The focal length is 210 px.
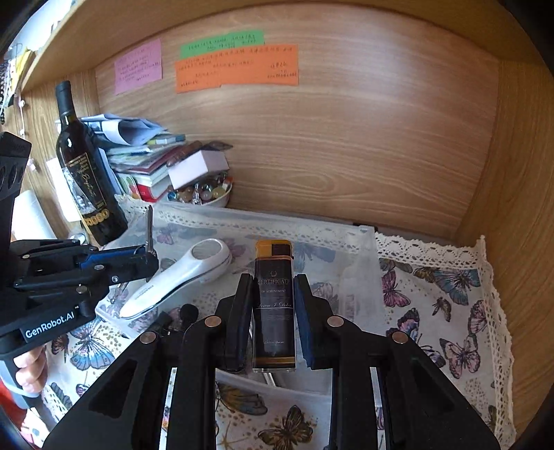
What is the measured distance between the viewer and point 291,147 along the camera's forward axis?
11.93 inches

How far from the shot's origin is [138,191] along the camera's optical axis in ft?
0.95

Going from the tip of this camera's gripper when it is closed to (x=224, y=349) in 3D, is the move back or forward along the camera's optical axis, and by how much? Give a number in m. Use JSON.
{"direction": "back", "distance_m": 0.060}

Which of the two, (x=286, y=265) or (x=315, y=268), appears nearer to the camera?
(x=286, y=265)

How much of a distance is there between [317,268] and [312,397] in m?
0.15

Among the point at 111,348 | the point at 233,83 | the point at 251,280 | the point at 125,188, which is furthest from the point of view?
the point at 125,188

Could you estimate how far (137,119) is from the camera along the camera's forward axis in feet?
0.86

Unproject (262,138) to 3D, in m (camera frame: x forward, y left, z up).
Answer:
(0.307, 0.014, 0.140)

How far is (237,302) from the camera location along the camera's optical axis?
0.09m

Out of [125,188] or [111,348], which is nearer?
[111,348]

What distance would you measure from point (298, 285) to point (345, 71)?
269 mm

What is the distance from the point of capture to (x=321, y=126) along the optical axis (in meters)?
0.27

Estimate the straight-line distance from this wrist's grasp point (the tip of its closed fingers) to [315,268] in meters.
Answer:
0.13

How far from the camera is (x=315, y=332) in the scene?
0.08m

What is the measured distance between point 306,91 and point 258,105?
7.4cm

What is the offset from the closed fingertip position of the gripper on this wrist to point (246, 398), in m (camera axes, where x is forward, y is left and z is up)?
(0.007, 0.023, -0.104)

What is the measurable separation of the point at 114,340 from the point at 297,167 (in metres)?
0.34

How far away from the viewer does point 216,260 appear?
0.725ft

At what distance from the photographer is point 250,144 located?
31.8cm

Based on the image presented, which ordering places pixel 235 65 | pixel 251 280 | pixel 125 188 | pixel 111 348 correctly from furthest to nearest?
pixel 125 188 → pixel 235 65 → pixel 111 348 → pixel 251 280

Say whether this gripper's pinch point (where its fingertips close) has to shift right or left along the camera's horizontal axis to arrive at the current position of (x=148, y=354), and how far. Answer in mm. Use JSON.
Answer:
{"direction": "left", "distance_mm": 45}

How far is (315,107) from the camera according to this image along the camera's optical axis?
0.26 m

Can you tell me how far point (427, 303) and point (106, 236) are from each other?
0.48m

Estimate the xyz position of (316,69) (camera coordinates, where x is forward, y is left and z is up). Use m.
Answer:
(0.220, -0.059, 0.212)

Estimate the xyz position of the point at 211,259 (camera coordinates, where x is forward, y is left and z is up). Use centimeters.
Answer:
(21.7, 6.3, -3.1)

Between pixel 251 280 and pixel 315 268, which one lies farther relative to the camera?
pixel 315 268

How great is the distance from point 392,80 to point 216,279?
339 mm
